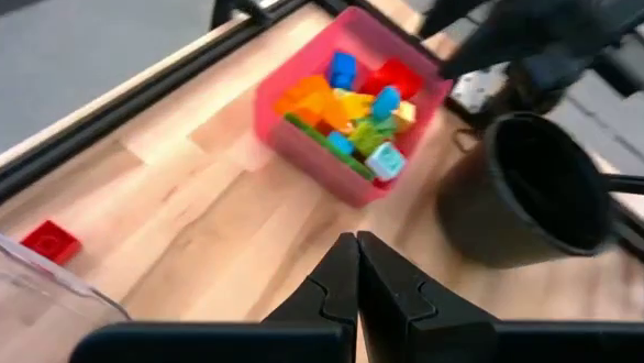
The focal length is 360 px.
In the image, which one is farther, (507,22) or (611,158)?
(611,158)

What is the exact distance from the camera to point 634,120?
262.8 centimetres

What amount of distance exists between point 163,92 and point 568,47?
39.2 centimetres

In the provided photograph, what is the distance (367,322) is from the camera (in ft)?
0.284

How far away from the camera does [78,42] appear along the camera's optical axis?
1.342m

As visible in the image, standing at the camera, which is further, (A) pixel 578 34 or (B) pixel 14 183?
(B) pixel 14 183

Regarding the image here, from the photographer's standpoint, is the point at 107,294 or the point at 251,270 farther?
the point at 251,270

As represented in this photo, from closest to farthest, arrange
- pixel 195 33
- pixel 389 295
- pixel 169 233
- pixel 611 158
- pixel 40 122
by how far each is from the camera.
pixel 389 295, pixel 169 233, pixel 40 122, pixel 195 33, pixel 611 158

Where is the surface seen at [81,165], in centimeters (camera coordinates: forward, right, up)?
(34.7, -23.5, 1.6)

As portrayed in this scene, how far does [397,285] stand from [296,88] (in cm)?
40.9

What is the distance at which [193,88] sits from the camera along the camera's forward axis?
17.10 inches

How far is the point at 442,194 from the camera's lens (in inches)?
18.03

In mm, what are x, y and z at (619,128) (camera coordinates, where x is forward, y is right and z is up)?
(2502, 2121, 380)

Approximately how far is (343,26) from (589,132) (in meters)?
2.528

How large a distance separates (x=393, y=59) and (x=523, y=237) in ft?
1.041

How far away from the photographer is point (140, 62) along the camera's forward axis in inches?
54.84

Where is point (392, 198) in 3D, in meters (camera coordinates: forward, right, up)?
(0.464, 0.092, -0.022)

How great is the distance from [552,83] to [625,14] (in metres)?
0.099

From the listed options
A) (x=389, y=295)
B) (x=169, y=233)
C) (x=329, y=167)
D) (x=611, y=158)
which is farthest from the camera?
(x=611, y=158)

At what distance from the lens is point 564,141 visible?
1.430ft

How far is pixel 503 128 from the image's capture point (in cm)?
42.5

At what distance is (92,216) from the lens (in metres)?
0.330

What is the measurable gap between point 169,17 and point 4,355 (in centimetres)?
159.3
